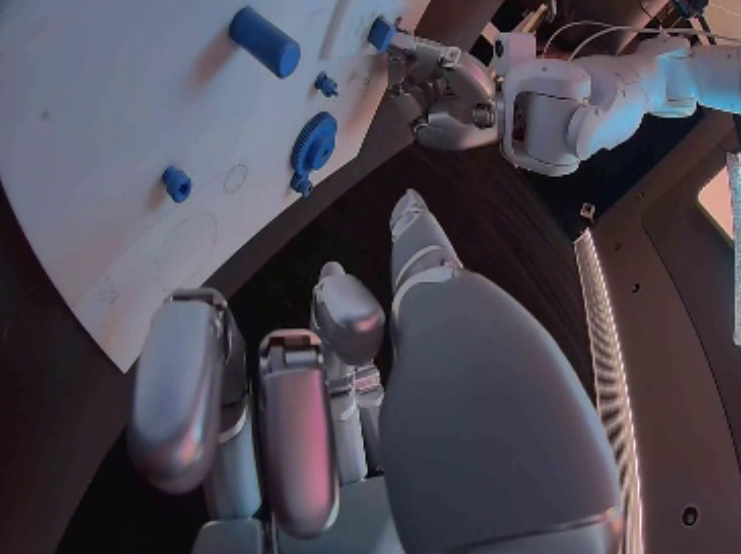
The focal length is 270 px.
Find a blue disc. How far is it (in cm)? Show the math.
Location: (313, 141)
Opposite edges: (291, 184), (332, 117)
Apparent size = sqrt((332 - 291)^2 + (184 - 117)^2) = 79 px
Actual size: about 7.4 cm
Distance = focal length * actual size / apparent size = 270 * 7.4 / 79 = 25.3 cm
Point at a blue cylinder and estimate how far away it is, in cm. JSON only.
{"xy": [266, 41], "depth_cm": 9.0}
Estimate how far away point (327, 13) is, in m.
0.148
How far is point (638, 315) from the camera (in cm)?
153.8
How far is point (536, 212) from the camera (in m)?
2.327
